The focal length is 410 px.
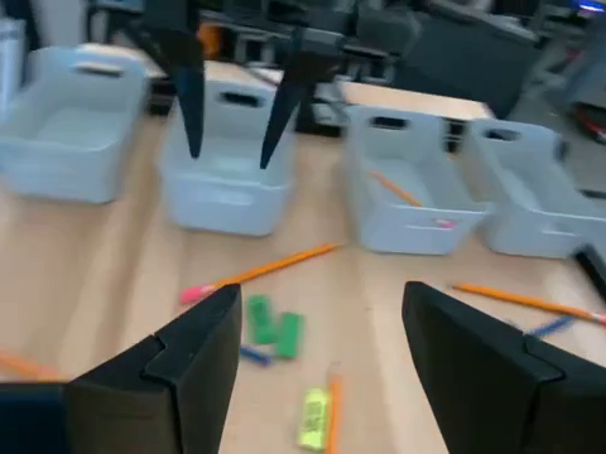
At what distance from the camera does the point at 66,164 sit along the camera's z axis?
39.2 cm

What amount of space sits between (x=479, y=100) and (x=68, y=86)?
1897mm

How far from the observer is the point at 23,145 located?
372mm

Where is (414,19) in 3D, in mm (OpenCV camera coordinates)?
(60, -112, 223)

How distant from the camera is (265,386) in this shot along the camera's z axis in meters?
0.347

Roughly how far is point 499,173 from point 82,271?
1.577 feet

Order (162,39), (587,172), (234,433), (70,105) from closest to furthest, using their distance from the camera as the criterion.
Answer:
(162,39), (234,433), (70,105), (587,172)

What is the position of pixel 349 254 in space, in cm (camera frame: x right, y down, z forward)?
(5.2, 3.1, 47.3)

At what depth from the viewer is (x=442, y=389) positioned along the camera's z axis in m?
0.087

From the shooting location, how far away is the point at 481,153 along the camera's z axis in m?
0.546

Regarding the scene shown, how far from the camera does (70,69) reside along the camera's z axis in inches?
19.92

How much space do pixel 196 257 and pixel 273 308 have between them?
98mm

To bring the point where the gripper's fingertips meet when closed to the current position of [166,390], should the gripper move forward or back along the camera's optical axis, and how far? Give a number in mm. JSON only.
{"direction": "back", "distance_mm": 54}

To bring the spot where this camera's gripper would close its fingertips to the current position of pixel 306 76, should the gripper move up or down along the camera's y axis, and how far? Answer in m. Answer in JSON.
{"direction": "up", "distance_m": 0.103}

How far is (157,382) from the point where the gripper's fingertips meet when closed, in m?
0.059

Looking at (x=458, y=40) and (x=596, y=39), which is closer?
(x=458, y=40)

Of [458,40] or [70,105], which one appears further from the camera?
[458,40]

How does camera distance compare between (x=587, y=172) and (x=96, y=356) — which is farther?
(x=587, y=172)

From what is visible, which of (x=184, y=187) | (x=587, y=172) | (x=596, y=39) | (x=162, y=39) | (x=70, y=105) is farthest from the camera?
(x=596, y=39)

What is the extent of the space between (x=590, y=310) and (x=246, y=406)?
417 mm

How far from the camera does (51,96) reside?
1.674 feet

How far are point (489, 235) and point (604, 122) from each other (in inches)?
116.76

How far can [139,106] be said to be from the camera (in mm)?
489

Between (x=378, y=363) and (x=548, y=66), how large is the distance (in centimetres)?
397.1

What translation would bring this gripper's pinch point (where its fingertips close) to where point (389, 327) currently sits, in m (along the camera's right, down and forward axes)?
(0.081, 0.082, 0.306)

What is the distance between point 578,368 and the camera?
0.207ft

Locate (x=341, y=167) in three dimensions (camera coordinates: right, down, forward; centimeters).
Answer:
(5.3, -8.4, 57.8)
